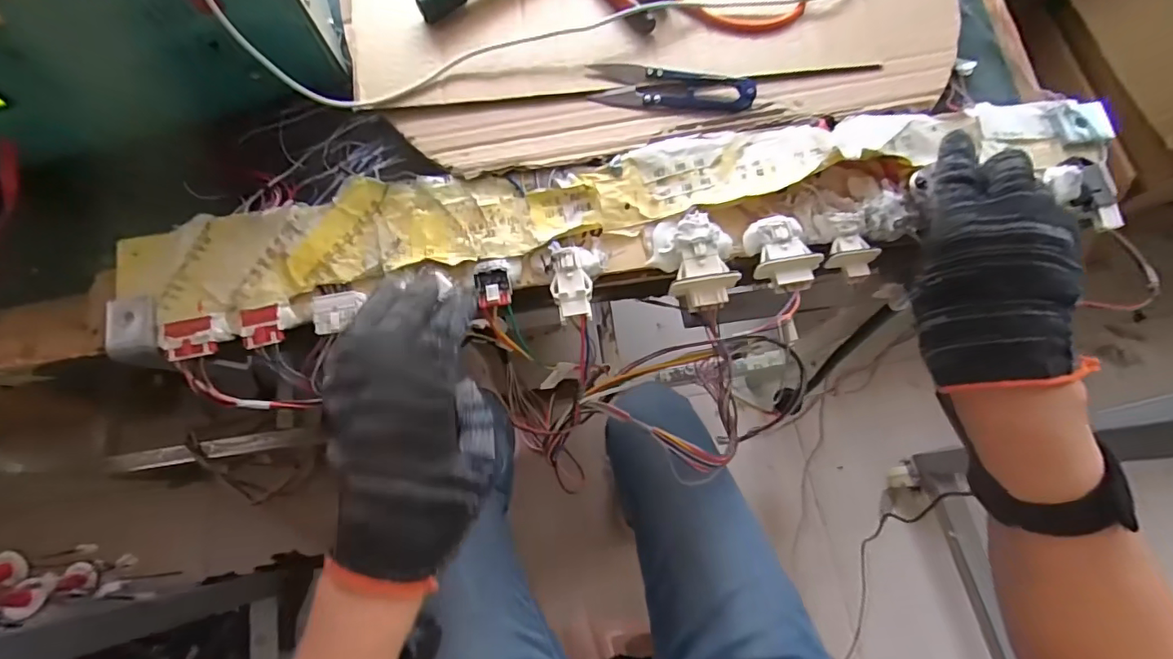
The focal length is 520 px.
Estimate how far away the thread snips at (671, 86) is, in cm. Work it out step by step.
Endpoints: (594, 74), (757, 85)
True span ~ 11.8 cm
Apparent span = sqrt((757 - 594)**2 + (85 - 74)**2) = 163 px
Distance from the camera = focal length * true span / apparent span = 520 * 11.8 / 163 = 37.6 cm
